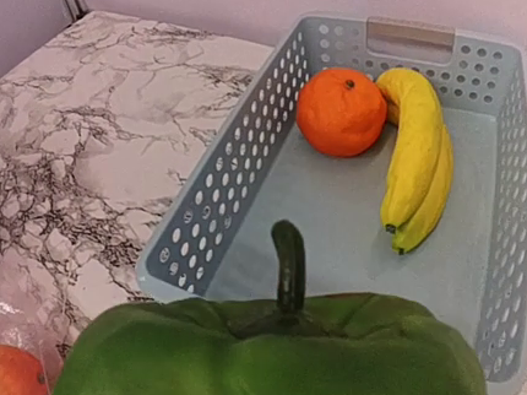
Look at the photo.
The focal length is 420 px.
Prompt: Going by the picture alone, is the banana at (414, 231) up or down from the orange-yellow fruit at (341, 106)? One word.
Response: Down

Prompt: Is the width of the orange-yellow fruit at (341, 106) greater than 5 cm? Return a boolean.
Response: True

